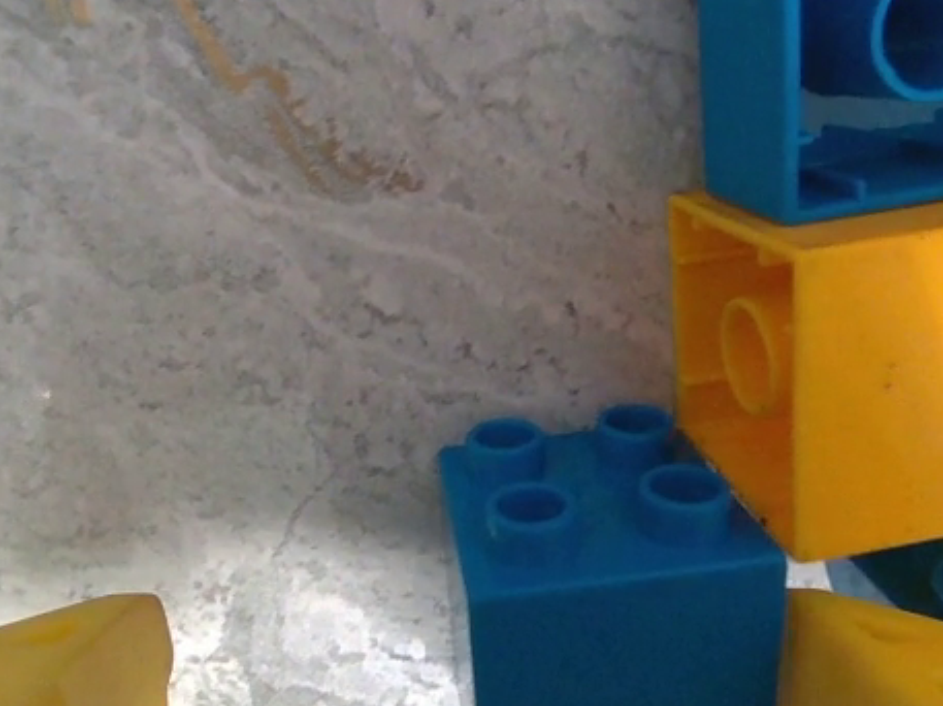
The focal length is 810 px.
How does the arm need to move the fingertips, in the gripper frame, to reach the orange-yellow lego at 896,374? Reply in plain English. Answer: That's 39 millimetres right, 37 millimetres up and 4 millimetres back.
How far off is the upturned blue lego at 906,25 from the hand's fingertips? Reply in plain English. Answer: My estimate: 80 millimetres.
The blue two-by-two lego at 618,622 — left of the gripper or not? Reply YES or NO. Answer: NO
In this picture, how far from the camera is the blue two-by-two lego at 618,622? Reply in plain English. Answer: It's 78 millimetres away.
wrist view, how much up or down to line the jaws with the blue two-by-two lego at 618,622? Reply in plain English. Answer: Looks like 13 millimetres up.
